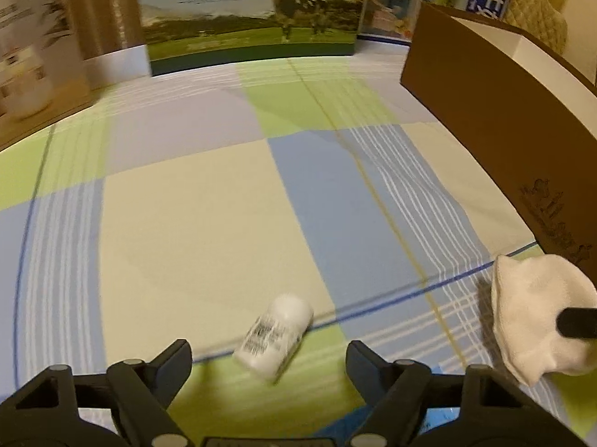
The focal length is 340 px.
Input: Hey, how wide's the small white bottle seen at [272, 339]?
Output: Around 2.7 cm.
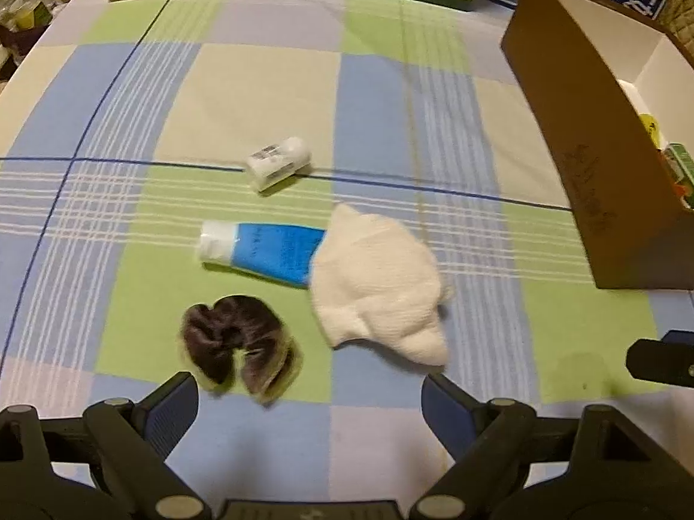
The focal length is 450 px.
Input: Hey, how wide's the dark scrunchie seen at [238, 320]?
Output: Around 6.8 cm.
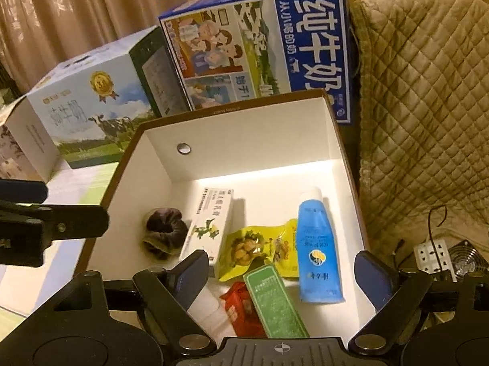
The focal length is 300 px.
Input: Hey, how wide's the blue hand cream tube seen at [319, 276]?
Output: Around 4.2 cm.
